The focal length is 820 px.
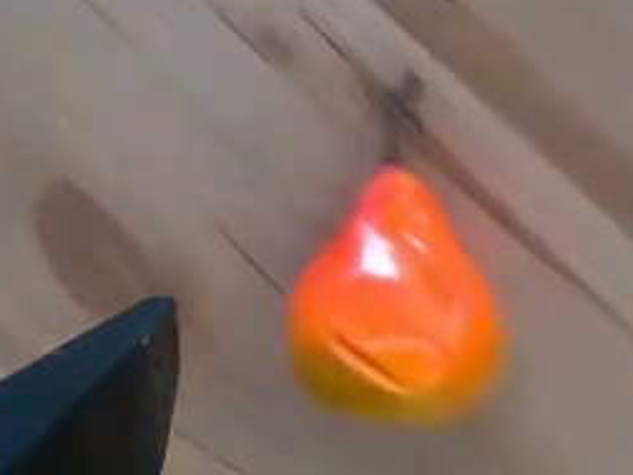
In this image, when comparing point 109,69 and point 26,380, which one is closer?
point 26,380

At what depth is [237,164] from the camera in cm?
13.5

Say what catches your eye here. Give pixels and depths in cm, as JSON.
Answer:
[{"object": "lone orange-red pear-shaped fruit", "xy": [395, 297], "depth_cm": 11.0}]

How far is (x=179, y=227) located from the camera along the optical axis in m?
0.14

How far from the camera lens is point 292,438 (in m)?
0.15

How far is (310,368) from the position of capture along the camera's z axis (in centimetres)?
11.3

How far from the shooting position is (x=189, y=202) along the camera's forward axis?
0.457 feet

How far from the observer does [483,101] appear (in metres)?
0.12

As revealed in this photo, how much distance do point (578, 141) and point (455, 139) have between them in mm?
19

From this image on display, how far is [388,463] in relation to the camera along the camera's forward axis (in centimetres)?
14.3

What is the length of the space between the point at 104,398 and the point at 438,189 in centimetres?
6.6

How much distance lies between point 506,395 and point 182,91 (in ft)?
0.24

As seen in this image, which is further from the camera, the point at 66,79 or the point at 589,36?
the point at 66,79

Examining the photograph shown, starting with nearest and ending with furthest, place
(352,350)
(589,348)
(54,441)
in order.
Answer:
1. (54,441)
2. (352,350)
3. (589,348)

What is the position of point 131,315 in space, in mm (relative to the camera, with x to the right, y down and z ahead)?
(-22, 9, 98)

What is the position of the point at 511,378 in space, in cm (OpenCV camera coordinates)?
(3.2, 2.3, 13.4)

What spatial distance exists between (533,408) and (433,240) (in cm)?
3.9

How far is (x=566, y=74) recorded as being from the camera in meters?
0.12
